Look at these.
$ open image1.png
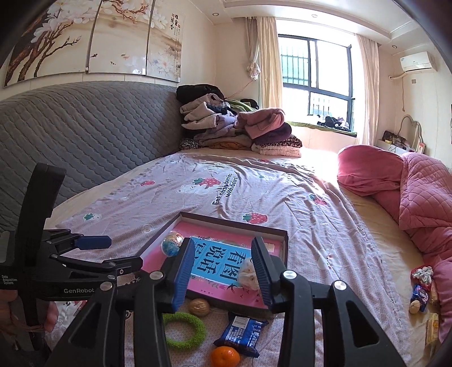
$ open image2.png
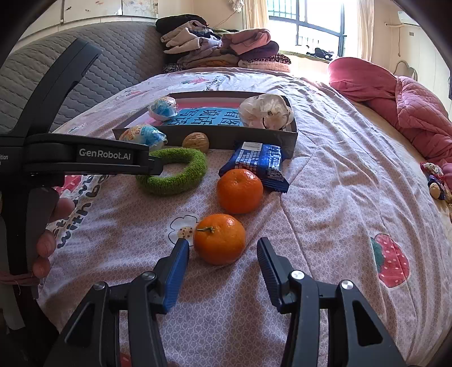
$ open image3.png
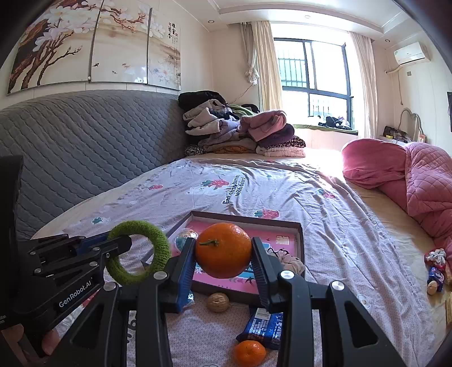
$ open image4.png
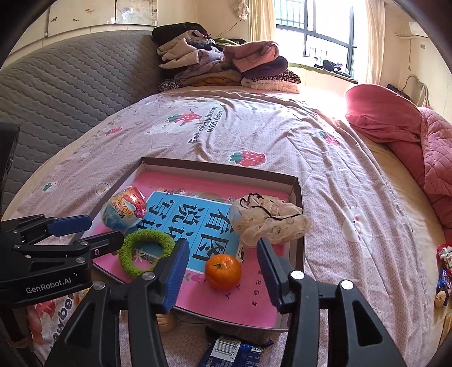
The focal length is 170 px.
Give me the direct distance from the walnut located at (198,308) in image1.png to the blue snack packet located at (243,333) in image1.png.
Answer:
They're about 8.1 cm apart.
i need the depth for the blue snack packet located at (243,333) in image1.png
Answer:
19.3 cm, roughly.
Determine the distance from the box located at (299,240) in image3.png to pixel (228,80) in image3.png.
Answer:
About 287.4 cm apart.
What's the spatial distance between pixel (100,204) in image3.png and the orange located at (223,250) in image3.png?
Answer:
Around 69.2 cm.
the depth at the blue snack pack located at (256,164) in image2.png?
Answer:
Approximately 16.2 cm.
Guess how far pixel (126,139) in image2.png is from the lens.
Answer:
Looks like 18.0 cm.
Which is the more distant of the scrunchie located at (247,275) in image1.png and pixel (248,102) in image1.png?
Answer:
Pixel (248,102) in image1.png is the more distant one.
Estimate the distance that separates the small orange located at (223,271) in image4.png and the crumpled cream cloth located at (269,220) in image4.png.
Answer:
6.7 cm or so.
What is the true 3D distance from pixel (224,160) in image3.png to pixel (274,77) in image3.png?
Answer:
roughly 206.7 cm
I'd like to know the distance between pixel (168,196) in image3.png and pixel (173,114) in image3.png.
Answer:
They're about 98.5 cm apart.
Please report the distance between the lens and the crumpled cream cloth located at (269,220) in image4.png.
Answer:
Around 16.8 cm.
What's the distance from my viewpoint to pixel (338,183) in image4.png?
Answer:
The camera is 29.0 cm from pixel (338,183) in image4.png.
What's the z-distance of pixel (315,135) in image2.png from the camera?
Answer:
Pixel (315,135) in image2.png sits about 25.9 cm away.
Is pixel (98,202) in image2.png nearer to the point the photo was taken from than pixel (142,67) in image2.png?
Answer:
yep
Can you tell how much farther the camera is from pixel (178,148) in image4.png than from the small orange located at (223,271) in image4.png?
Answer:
Roughly 22.6 cm farther from the camera.
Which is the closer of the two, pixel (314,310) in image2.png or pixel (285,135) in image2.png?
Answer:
Pretty sure it's pixel (314,310) in image2.png.
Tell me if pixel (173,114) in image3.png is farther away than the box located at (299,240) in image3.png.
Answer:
yep
